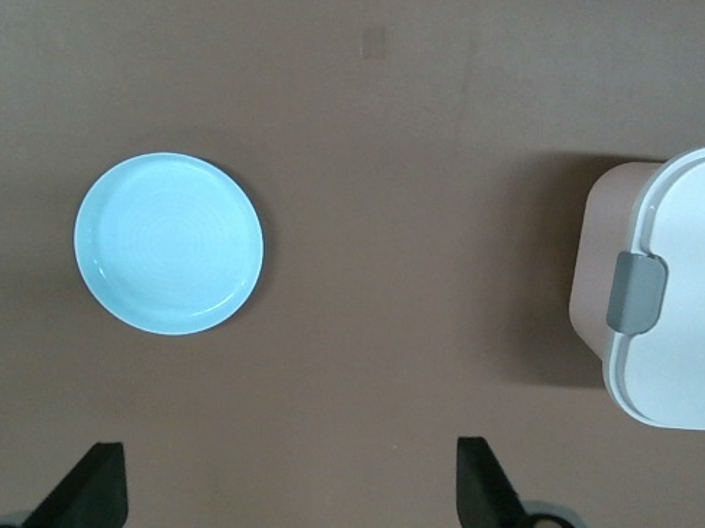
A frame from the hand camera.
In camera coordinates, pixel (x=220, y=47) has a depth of 52 centimeters.
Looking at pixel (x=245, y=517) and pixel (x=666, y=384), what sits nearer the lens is pixel (x=666, y=384).
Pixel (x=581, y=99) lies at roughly 56 centimeters from the camera.
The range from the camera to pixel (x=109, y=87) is 52 centimeters.
